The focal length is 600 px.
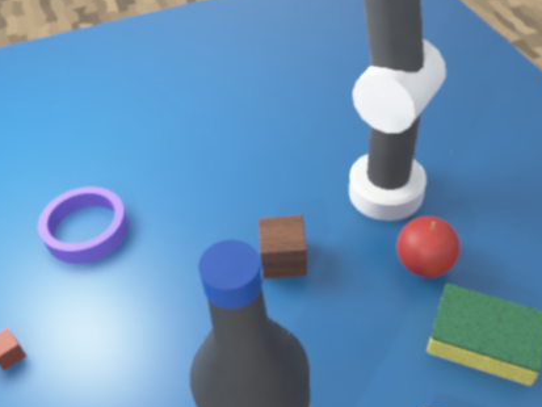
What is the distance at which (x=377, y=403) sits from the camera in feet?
1.81

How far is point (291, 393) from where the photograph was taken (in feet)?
1.17

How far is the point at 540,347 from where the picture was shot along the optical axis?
0.54 m

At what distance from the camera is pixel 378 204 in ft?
2.21

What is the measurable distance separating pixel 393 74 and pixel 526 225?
10.21 inches

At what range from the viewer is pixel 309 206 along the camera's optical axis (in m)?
0.72

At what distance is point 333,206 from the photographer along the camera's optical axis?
71.6cm

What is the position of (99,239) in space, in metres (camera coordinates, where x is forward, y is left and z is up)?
(0.672, 0.188, -0.040)

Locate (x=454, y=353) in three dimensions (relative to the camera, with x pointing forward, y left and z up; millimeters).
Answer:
(561, -174, -142)

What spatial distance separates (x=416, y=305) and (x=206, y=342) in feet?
1.06

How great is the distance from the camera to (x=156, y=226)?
71.2cm

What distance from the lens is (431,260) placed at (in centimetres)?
60.1

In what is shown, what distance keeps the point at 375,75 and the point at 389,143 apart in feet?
0.29
